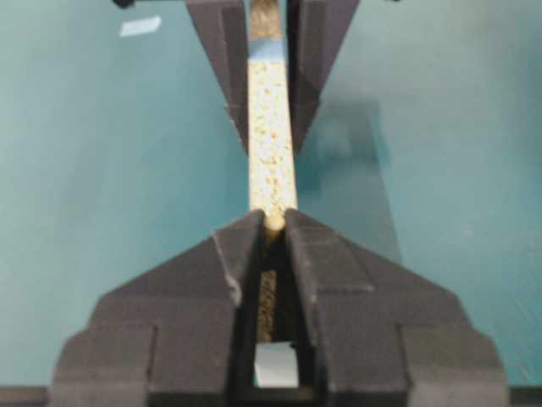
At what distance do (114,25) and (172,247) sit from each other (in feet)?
0.515

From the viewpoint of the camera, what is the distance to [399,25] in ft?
0.911

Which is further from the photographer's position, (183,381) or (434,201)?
(434,201)

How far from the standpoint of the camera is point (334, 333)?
8.2 cm

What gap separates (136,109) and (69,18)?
3.75 inches

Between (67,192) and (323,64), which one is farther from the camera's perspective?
(67,192)

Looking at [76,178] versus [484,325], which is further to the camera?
[76,178]

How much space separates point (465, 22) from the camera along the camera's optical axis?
0.898ft

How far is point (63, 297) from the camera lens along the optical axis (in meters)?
0.211

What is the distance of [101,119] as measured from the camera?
0.874 feet

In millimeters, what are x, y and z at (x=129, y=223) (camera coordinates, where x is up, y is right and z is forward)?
(-5, -57, 227)

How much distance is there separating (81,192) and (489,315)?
0.562 ft

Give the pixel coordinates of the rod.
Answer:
[275, 224]

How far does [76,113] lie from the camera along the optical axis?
0.889ft

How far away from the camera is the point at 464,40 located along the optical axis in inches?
10.48

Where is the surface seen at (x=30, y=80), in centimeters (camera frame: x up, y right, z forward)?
(6.8, -12.5, 29.0)

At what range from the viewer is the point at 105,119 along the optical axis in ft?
0.873

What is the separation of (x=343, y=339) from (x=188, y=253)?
4.6 centimetres
